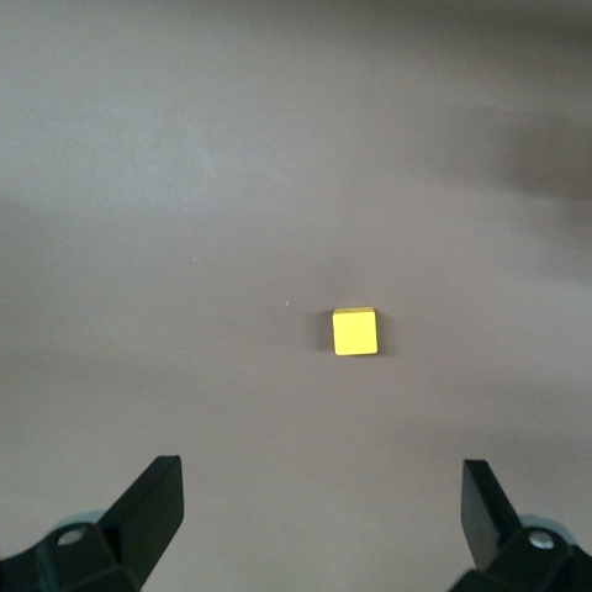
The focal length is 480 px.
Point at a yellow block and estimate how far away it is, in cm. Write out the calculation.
Location: (353, 323)
Edges: (353, 309), (356, 354)
Apparent size = √((356 - 353)² + (354 - 309)²) = 45 px
Actual size ≈ 5.5 cm
Depth = focal length · actual size / apparent size = 480 · 5.5 / 45 = 58.7 cm
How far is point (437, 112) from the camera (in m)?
0.579
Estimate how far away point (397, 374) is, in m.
0.616
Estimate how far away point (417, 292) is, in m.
0.604
